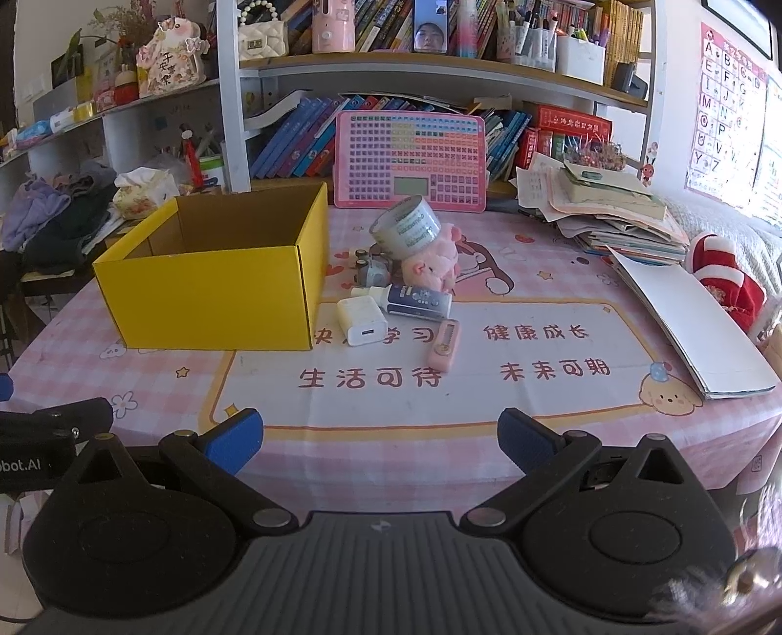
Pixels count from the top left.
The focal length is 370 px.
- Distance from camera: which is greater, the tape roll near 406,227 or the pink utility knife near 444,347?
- The tape roll
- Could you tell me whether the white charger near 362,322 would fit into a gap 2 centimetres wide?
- Nope
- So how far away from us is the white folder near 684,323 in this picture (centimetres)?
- 39.5 centimetres
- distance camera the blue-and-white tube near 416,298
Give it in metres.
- 0.405 metres
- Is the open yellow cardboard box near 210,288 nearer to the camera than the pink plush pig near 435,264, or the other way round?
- The open yellow cardboard box
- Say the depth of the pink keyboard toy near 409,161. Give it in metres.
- 0.699 metres
